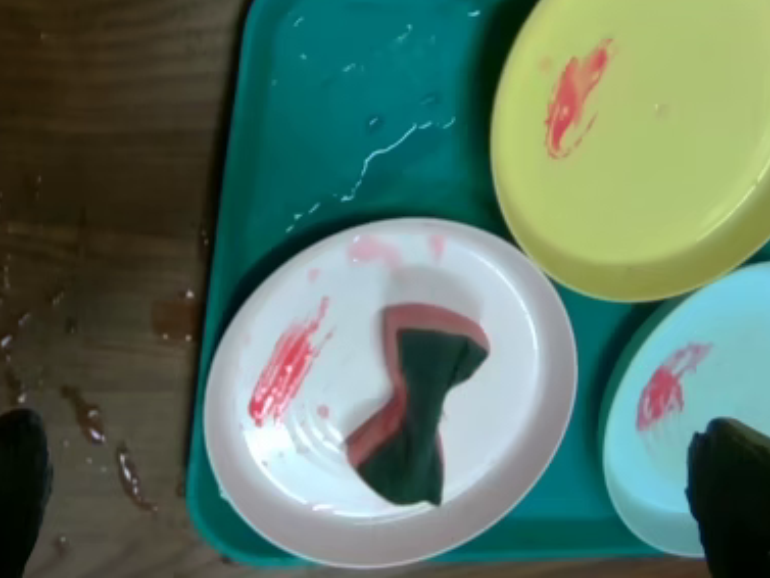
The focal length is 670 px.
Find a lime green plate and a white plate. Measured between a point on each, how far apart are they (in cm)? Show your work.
Lime green plate: at (670, 90), depth ≈ 32.6 cm
White plate: at (413, 260), depth ≈ 32.4 cm
Offset in the image plane ≈ 15.2 cm
Depth offset = 32.6 - 32.4 = 0.2 cm
Distance = sqrt(offset in the image plane^2 + depth offset^2) = sqrt(15.2^2 + 0.2^2) = 15.2 cm
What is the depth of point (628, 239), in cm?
34.3
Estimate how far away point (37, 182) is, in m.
0.279
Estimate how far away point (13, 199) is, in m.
0.278
